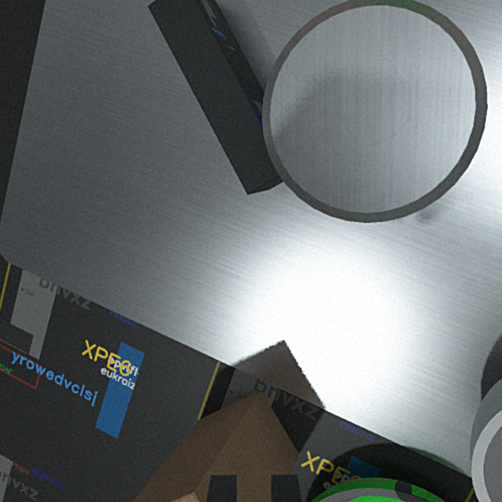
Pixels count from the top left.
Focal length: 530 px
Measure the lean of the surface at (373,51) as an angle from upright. 90 deg
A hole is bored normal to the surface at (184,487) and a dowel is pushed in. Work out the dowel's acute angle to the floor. 0 deg
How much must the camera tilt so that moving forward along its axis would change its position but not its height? 70 deg
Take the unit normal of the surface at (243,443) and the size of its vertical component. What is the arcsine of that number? 0 deg
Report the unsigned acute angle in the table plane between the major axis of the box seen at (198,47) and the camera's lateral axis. 61 deg
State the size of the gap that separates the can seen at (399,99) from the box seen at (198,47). 1.0 cm
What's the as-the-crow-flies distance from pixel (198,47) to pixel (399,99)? 12.2 cm
